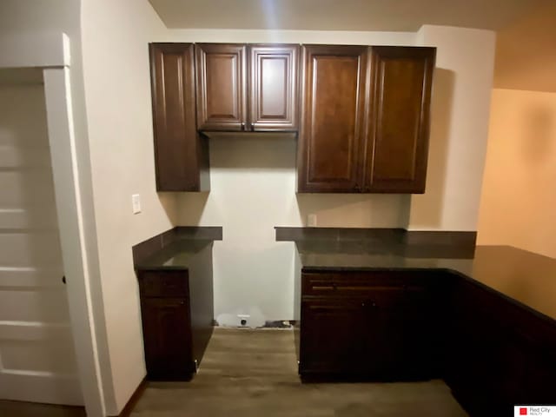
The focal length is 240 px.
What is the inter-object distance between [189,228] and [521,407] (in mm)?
2429

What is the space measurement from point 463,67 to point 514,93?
1.79 metres

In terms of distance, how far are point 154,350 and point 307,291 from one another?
1160 millimetres

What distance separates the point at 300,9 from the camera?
1.73 metres

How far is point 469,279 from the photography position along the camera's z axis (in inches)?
57.7

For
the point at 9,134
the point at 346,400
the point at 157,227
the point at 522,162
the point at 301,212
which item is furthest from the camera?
the point at 522,162

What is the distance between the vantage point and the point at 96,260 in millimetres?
1276

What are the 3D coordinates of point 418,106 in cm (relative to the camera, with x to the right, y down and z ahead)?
(103, -75, 178)

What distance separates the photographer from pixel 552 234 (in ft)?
10.7

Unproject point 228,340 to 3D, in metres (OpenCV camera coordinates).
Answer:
(-0.45, 1.21, 2.21)

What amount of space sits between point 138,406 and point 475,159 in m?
3.09

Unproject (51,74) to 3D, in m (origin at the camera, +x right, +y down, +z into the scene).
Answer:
(-1.08, -0.64, 1.15)

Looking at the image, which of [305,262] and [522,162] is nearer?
[305,262]

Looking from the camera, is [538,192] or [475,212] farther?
[538,192]

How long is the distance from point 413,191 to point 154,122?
203cm

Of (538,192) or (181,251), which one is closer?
(181,251)

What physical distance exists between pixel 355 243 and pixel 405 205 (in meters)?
0.56

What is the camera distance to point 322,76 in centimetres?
174

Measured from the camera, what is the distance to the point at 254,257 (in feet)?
7.70

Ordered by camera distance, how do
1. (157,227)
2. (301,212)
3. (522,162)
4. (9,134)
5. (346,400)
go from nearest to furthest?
(9,134) < (346,400) < (157,227) < (301,212) < (522,162)

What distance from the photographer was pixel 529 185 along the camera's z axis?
3.10 meters

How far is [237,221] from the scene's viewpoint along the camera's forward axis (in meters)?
2.30

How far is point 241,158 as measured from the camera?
221 cm
